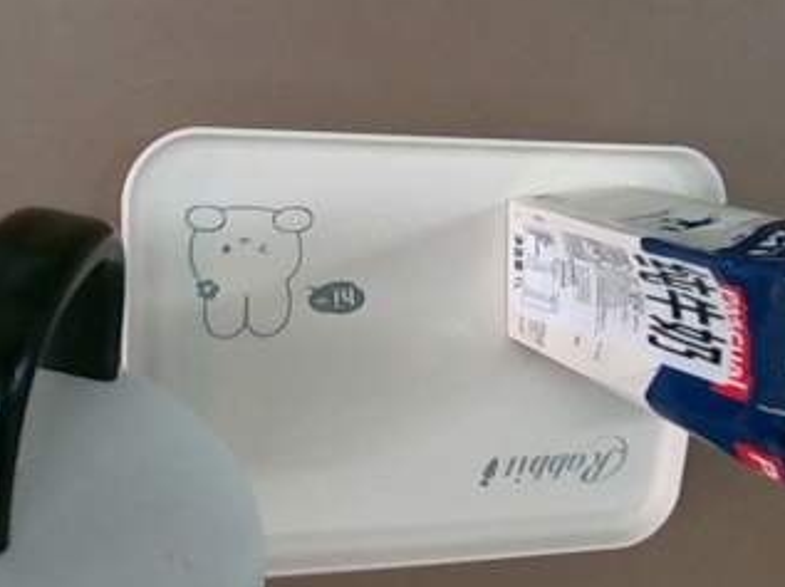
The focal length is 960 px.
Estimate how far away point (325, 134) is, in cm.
43.4
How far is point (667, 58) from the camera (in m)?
0.470
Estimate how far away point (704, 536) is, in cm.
55.4
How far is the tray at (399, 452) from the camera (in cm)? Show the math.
Actual size ≈ 21.9 cm
Opposite edges: (409, 566), (425, 140)
Apparent size = √((425 - 409)² + (566 - 140)²) = 426 px
Depth = focal length × actual size / apparent size = 960 × 21.9 / 426 = 49.4 cm
